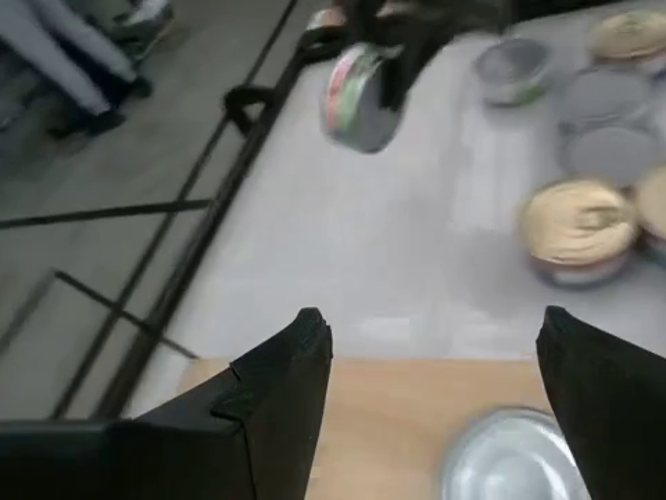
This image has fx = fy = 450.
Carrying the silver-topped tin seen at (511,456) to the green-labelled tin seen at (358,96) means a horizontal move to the left in the frame.
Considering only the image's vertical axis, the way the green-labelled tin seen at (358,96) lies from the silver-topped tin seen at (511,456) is up.
